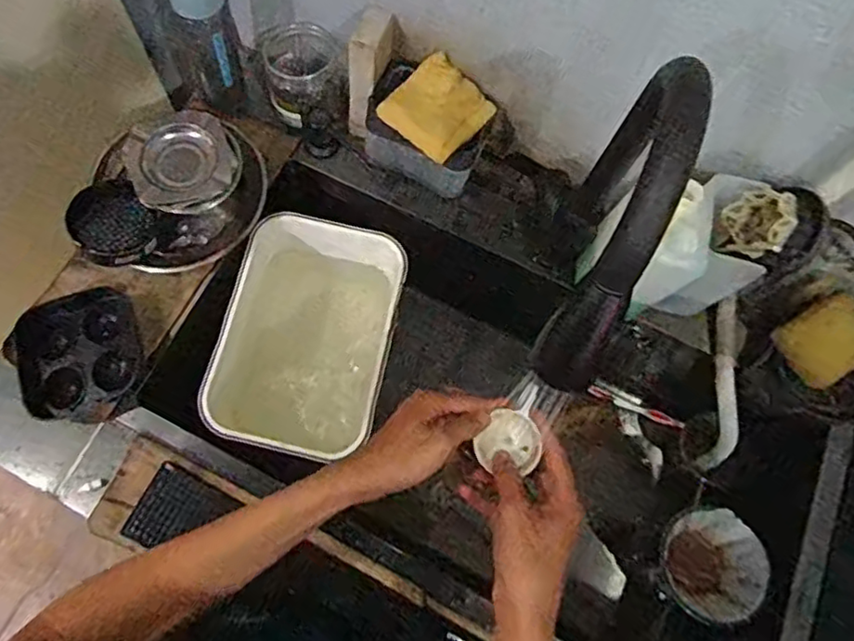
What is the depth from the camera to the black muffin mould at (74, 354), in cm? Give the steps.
Edges: (4, 353), (144, 353)
Physical size parallel to the image plane ≈ 15.6 cm
Apparent size = 144 - 4 = 140 px
Focal length ≈ 630 px
Depth = focal length · physical size / apparent size = 630 · 15.6 / 140 = 70.2 cm
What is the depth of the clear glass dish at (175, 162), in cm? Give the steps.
Edges: (124, 162), (241, 162)
Physical size parallel to the image plane ≈ 13.7 cm
Apparent size = 241 - 124 = 117 px
Depth = focal length · physical size / apparent size = 630 · 13.7 / 117 = 73.8 cm
